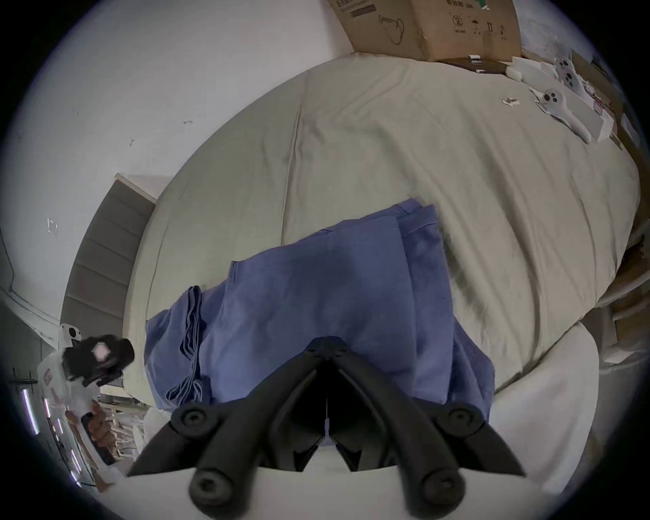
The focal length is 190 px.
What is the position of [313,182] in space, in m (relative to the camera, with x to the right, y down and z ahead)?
(-0.013, -0.094, 0.220)

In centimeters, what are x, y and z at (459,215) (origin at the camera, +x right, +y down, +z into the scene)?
(11.2, -3.8, 13.3)

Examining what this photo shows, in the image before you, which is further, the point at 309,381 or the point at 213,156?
the point at 213,156

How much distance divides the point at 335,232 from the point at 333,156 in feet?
0.427

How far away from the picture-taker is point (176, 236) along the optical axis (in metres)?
0.382

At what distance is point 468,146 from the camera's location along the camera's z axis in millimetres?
149

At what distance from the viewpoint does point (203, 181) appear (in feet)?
1.443

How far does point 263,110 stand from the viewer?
49.2 centimetres

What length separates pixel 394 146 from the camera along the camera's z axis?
0.190 metres

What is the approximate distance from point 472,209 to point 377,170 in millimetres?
104

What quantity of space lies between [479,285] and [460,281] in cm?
1.5

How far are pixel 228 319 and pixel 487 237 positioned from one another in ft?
0.818

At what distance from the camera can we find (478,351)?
8.9 cm

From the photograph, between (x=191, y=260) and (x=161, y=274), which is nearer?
(x=191, y=260)

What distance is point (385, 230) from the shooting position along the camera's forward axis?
0.137m

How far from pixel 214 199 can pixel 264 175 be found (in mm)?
143

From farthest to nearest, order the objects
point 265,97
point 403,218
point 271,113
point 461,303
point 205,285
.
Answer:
point 265,97, point 271,113, point 205,285, point 403,218, point 461,303

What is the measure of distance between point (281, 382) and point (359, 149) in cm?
24.3

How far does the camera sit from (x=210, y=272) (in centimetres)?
24.9

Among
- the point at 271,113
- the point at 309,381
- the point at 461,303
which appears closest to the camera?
the point at 309,381

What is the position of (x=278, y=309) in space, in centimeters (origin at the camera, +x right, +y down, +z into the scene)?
(-3.9, 4.1, 15.4)

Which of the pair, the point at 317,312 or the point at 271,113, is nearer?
the point at 317,312

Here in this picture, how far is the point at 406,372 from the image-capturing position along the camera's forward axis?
0.322 feet
